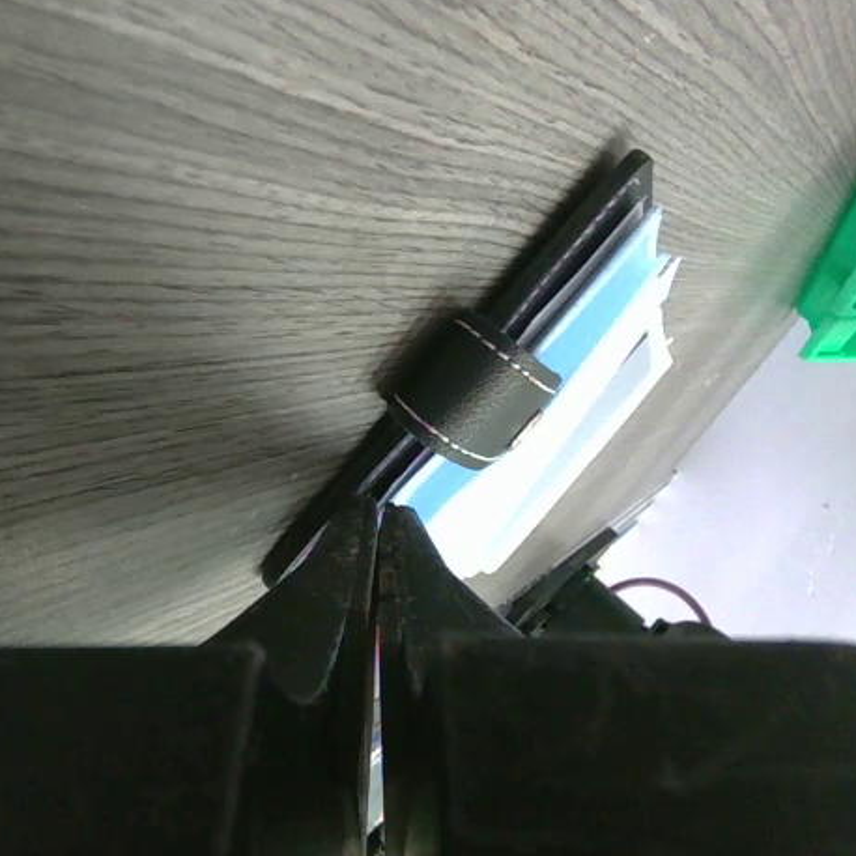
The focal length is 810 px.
forward distance from the fingertips along the gripper's axis to the card holder at <569, 324>: 27mm
the card holder at <569, 324> left-right relation to gripper: right
